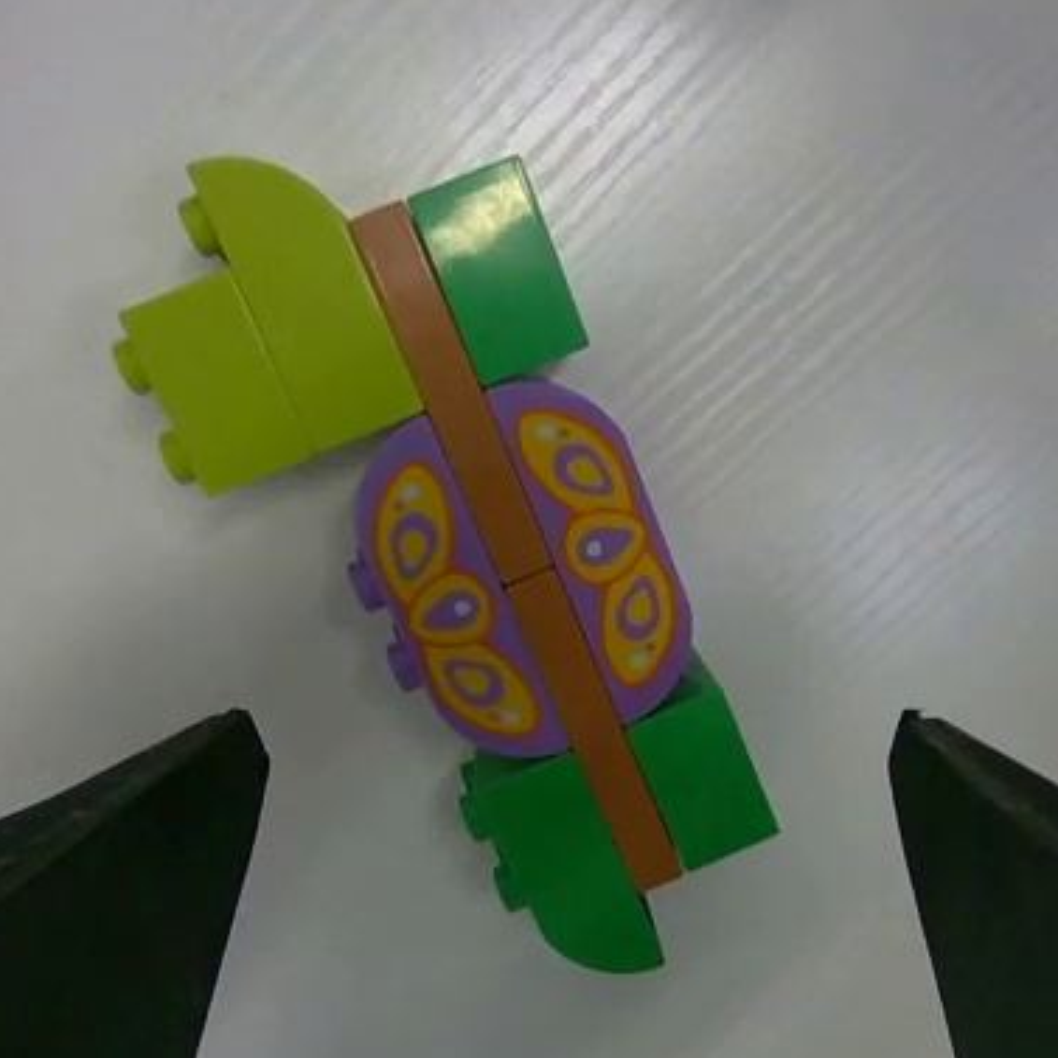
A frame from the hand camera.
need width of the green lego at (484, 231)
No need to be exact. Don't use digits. two centimetres
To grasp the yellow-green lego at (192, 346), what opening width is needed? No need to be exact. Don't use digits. two centimetres
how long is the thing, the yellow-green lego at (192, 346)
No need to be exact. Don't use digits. three centimetres
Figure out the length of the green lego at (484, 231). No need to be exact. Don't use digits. three centimetres
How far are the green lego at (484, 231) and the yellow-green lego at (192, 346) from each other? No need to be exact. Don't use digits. five centimetres
